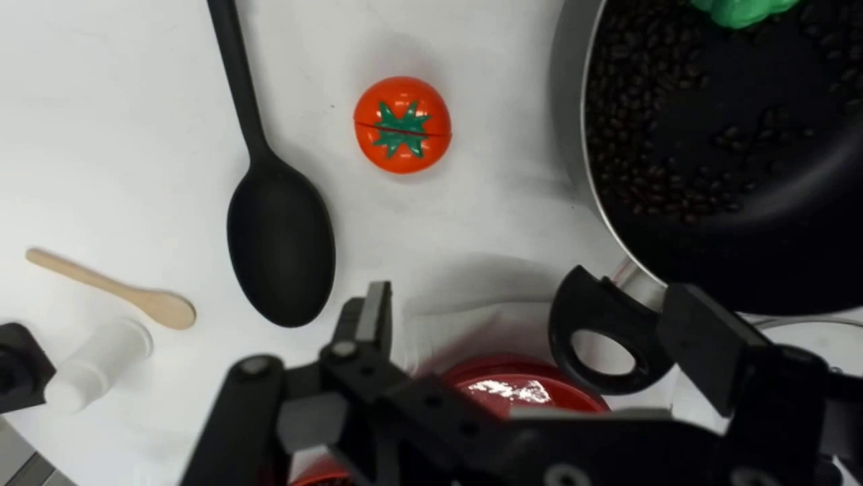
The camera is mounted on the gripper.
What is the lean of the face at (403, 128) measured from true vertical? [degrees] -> 86
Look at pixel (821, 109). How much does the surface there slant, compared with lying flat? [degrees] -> 4
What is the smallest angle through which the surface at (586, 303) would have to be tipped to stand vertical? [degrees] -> 66
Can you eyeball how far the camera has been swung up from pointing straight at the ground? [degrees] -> 24
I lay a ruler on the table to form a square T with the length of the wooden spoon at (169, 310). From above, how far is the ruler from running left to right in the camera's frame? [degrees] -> 71
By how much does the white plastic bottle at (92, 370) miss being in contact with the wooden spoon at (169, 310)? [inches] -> 0.5
